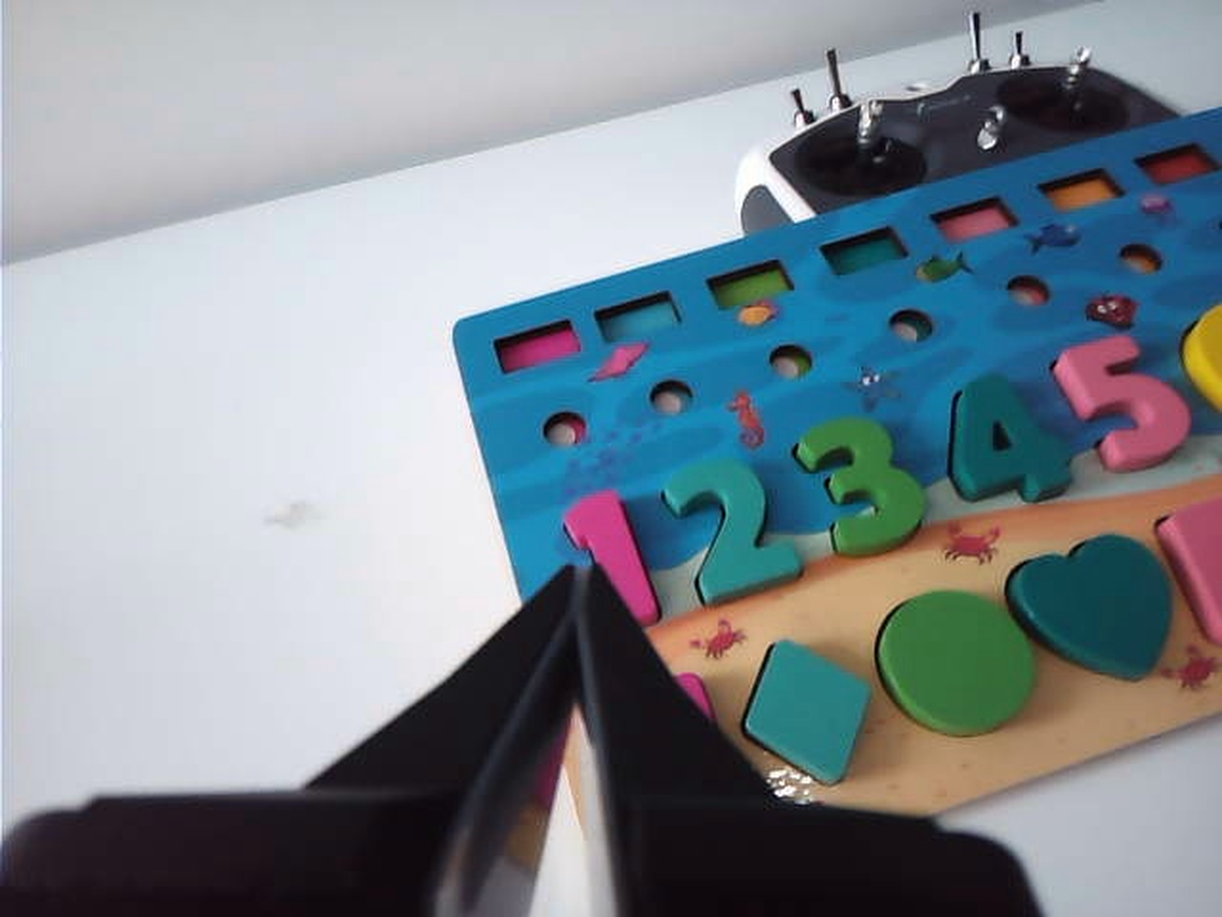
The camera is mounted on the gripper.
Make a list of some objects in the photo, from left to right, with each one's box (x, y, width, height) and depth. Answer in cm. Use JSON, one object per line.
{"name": "pink number five piece", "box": [563, 489, 96, 136], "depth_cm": 23.2}
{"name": "teal number four piece", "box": [663, 458, 139, 146], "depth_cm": 22.3}
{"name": "teal diamond piece", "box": [743, 640, 128, 143], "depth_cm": 20.4}
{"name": "teal number four piece", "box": [794, 416, 132, 140], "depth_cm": 22.9}
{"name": "green circle piece", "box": [876, 590, 159, 146], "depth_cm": 20.7}
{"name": "teal number four piece", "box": [949, 374, 122, 128], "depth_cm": 24.0}
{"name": "teal heart piece", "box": [1006, 535, 166, 145], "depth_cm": 21.2}
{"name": "pink number five piece", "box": [1052, 336, 139, 136], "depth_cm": 24.4}

